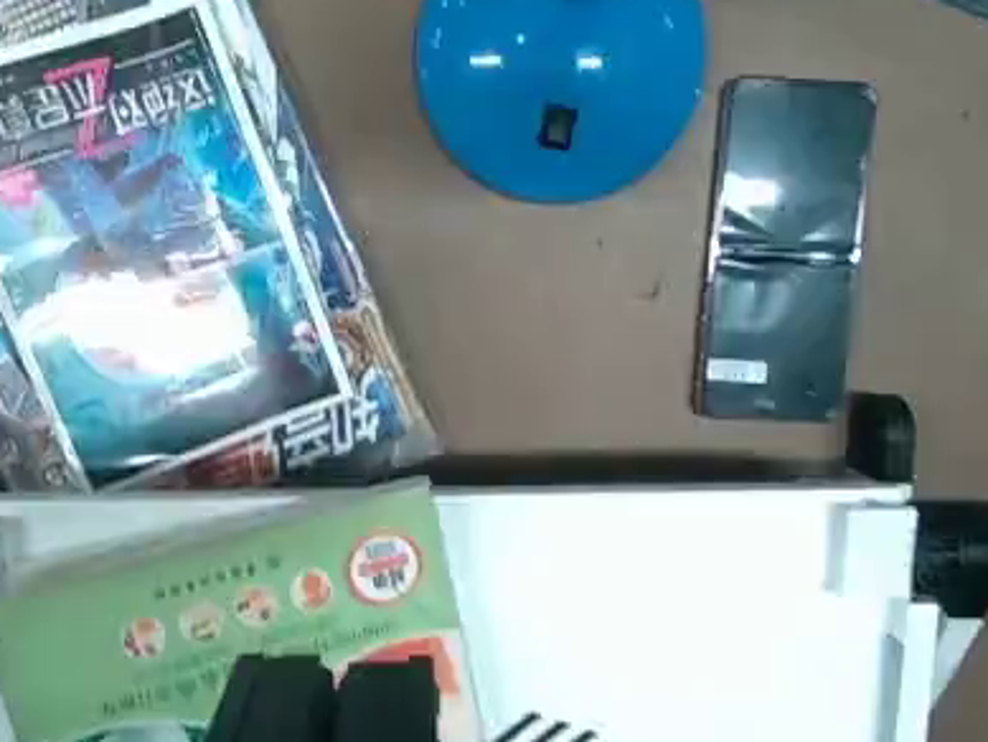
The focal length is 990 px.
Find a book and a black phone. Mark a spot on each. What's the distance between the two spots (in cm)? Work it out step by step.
Book: pixel (92, 151), depth ≈ 45.6 cm
Black phone: pixel (791, 138), depth ≈ 48.2 cm
Difference across the image ≈ 33.6 cm
Depth difference = 48.2 − 45.6 = 2.6 cm
Straight-line distance = √(difference across the image² + depth difference²) = √(33.6² + 2.6²) = 33.7 cm
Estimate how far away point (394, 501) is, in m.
0.378
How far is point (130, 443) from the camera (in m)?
0.477
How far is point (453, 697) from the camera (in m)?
0.391
